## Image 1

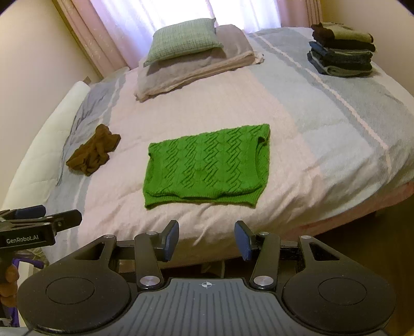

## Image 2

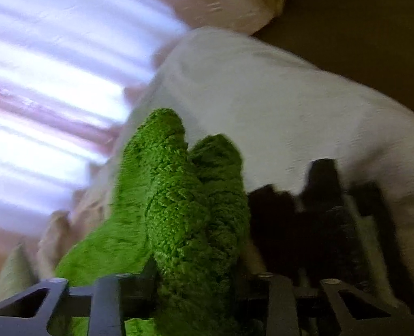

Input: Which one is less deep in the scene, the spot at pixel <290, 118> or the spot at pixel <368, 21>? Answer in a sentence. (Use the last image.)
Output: I'd say the spot at pixel <290, 118>.
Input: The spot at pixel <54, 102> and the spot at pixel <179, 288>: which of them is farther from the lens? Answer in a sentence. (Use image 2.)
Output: The more distant is the spot at pixel <54, 102>.
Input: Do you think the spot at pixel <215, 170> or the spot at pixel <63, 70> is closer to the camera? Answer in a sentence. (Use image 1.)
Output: The closer one is the spot at pixel <215, 170>.
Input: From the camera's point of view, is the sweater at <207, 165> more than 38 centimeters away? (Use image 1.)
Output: Yes
